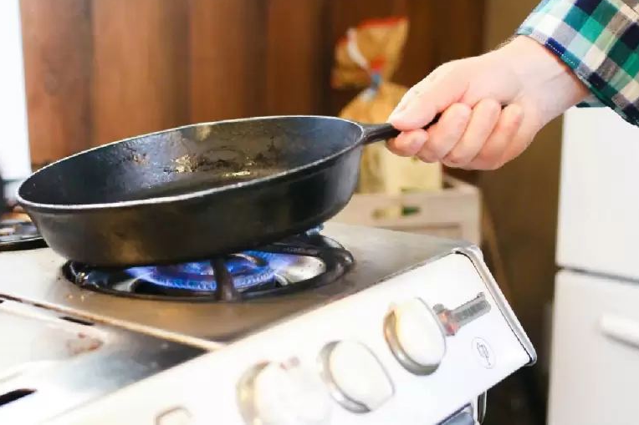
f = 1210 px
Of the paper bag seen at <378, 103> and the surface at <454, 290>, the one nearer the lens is the surface at <454, 290>.
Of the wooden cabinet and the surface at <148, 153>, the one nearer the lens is the surface at <148, 153>.
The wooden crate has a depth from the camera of 4.9 ft.
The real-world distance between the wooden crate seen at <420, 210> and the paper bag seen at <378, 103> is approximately 0.5 ft.
